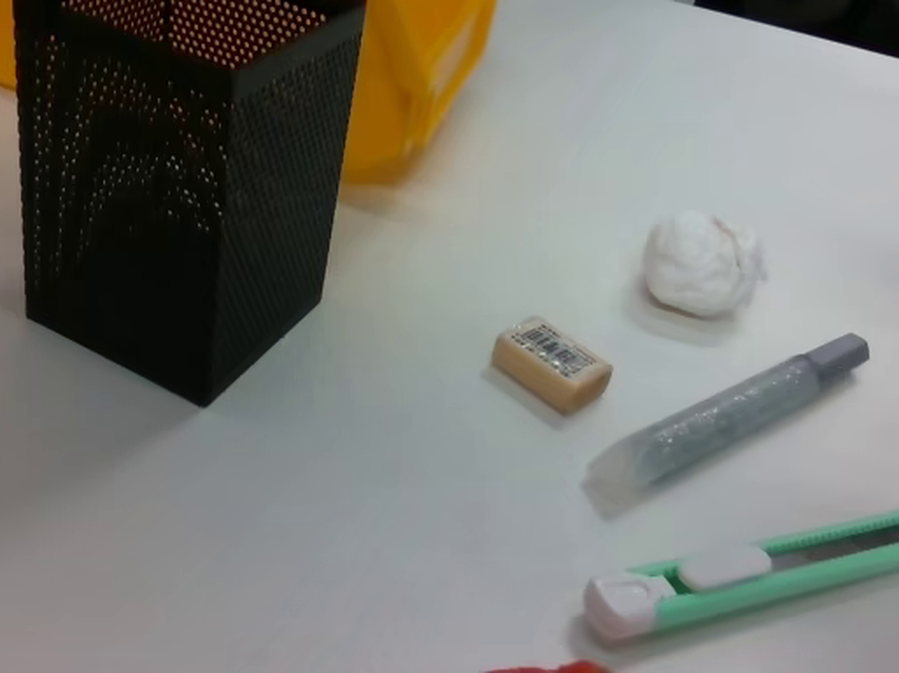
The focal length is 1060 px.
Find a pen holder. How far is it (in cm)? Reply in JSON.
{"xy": [188, 69], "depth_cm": 26.2}
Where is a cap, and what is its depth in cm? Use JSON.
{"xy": [835, 358], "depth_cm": 36.3}
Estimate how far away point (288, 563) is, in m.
0.276
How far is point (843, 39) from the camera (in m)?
1.473
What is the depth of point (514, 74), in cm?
56.0
